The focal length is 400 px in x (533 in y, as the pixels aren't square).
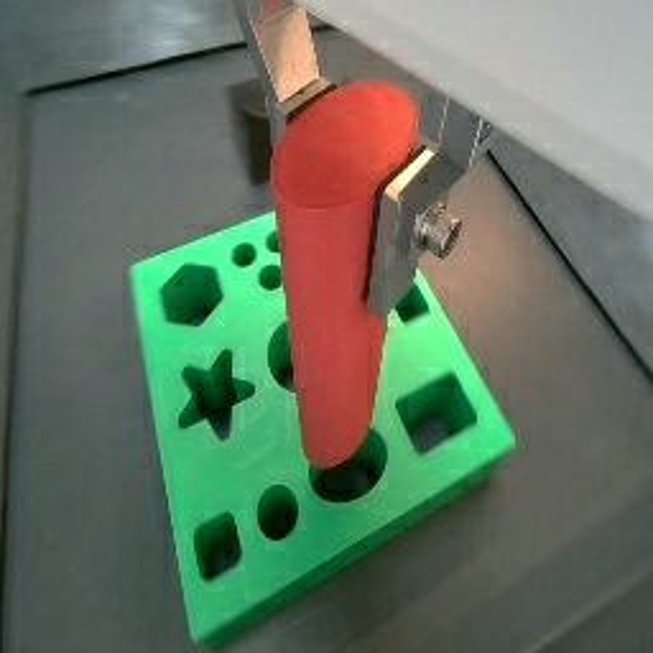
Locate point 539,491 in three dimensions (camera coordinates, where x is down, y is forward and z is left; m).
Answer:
(0.096, 0.314, -0.175)

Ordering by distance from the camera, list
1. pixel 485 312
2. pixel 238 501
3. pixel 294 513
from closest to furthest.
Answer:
pixel 238 501
pixel 294 513
pixel 485 312

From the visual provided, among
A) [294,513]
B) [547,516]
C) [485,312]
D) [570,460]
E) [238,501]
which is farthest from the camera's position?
[485,312]

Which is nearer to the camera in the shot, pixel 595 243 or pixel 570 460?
pixel 570 460

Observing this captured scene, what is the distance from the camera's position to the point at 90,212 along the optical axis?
1.443 feet

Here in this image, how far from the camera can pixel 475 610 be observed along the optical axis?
27.7cm

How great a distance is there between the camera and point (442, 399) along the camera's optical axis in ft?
1.07

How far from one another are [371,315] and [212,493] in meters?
0.17

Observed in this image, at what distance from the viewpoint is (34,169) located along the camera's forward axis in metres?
0.47

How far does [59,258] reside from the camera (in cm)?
41.0

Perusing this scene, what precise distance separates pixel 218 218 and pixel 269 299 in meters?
0.15

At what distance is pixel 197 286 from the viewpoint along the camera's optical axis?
360 mm

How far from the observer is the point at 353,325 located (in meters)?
0.14

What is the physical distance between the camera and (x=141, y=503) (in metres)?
0.30

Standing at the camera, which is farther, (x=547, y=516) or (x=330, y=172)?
(x=547, y=516)

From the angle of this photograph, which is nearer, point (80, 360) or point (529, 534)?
point (529, 534)

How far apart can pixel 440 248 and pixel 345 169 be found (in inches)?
1.24

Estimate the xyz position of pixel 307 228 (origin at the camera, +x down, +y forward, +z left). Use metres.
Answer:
(-0.021, 0.112, 0.003)

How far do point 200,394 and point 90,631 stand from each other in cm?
13.9

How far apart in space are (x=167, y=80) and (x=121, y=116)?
0.08m

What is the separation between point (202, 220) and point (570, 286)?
39.0 centimetres

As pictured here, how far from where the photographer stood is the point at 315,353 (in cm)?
15.2

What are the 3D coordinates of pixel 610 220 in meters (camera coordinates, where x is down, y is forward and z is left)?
(-0.081, 0.392, -0.290)
